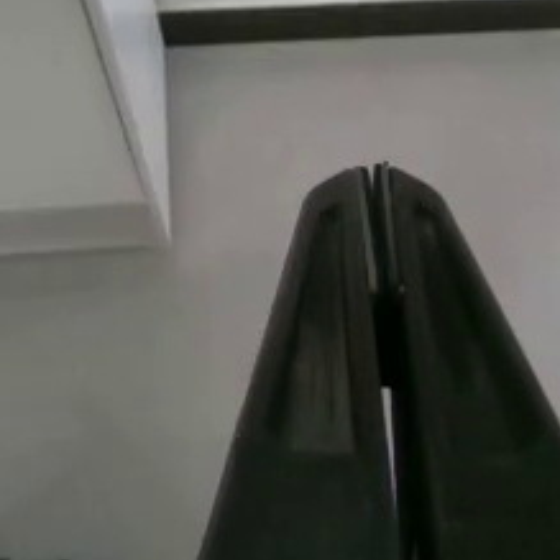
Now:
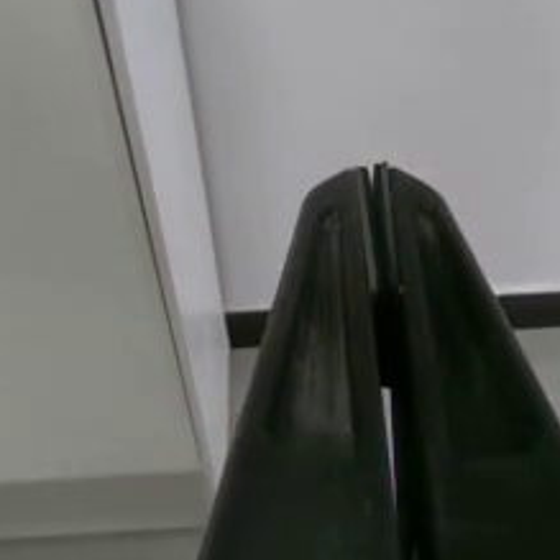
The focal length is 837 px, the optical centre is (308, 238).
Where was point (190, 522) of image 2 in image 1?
[138, 242]
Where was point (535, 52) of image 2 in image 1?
out of view
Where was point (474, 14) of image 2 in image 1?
out of view
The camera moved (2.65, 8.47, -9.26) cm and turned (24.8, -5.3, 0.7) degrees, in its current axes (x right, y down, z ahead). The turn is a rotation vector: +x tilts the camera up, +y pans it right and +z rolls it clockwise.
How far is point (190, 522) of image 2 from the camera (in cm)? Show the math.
In image 1: (138, 242)
Lens distortion: small
With the camera's turn undone = (138, 242) rotated by (-24.8, 5.3, -0.7) degrees = (208, 629)
Disparity in y = 629 - 522 = 107 px
Pixels from centre = 629 - 238 = 391 px
Depth = (focal length · move down - pixels from centre · move ahead) / disparity = (837 · 8.47 - 391 · (-9.26)) / 107 = (7089.39 - (-3620.66)) / 107 = 10710.05 / 107 = 100.1 cm
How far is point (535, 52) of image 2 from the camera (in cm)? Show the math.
In image 1: out of view, so can't triangulate
Estimated depth ≈ 92.3 cm
